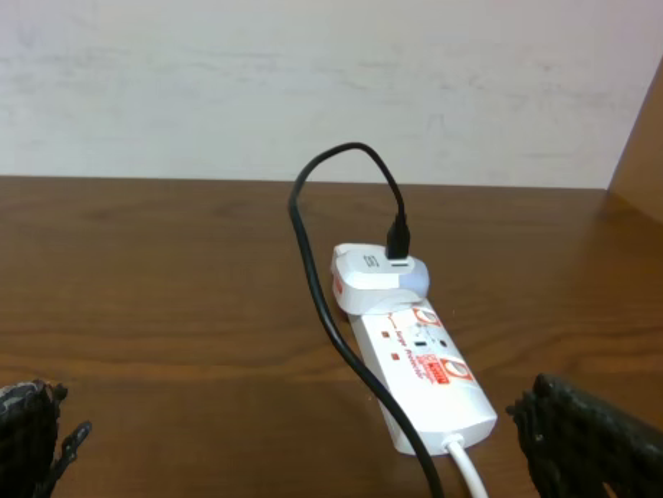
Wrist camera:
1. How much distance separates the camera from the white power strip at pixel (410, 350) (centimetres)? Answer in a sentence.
Looking through the camera, the white power strip at pixel (410, 350) is about 31.5 centimeters away.
